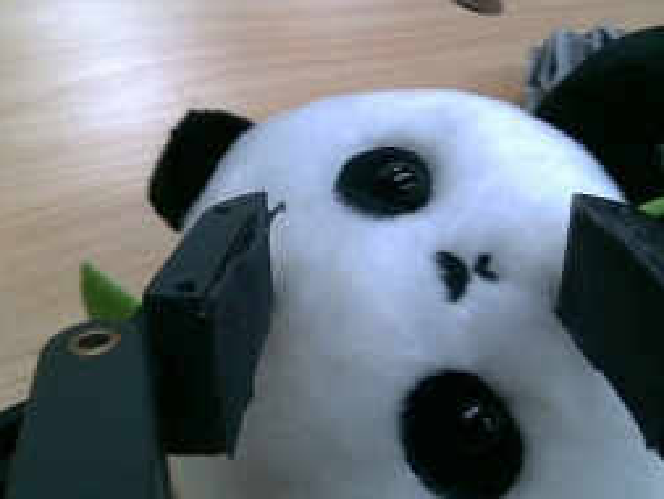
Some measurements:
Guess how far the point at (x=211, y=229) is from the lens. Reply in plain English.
The point at (x=211, y=229) appears at a camera distance of 0.089 m.
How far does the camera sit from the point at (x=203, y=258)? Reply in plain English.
In this image, the depth of the point at (x=203, y=258) is roughly 0.080 m.
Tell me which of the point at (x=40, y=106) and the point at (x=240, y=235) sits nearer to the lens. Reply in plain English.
Looking at the point at (x=40, y=106) and the point at (x=240, y=235), what sits nearer the lens is the point at (x=240, y=235).
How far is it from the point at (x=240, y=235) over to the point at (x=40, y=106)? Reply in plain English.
The point at (x=240, y=235) and the point at (x=40, y=106) are 0.204 m apart.
